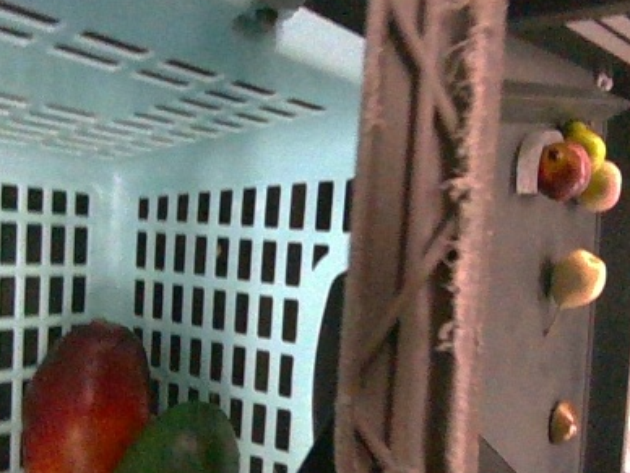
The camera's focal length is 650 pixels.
Need depth of the spot at (254, 226) from the camera. Answer in mm. A rough figure will do. Number only.
327
Need depth of the spot at (88, 18) from the camera. Answer in mm. A rough figure will do. Number only.
179
Need depth of the spot at (41, 215) from the camera. Answer in mm. A rough figure will do. Number only.
343
Need depth of the spot at (406, 343) from the camera. Answer in mm. A rough figure will do. Number only.
72
